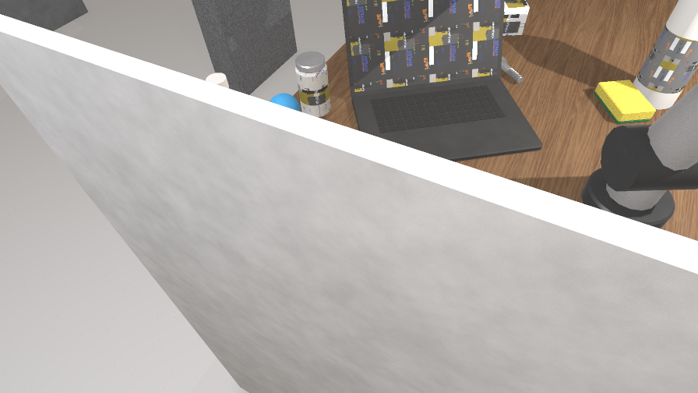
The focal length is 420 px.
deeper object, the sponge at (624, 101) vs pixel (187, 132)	The sponge at (624, 101).
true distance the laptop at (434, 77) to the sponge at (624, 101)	387 millimeters.
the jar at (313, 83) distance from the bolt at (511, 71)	463 millimeters.
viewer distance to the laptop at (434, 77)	944 millimeters.
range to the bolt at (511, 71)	967 millimeters.
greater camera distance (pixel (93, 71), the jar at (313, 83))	The jar at (313, 83).
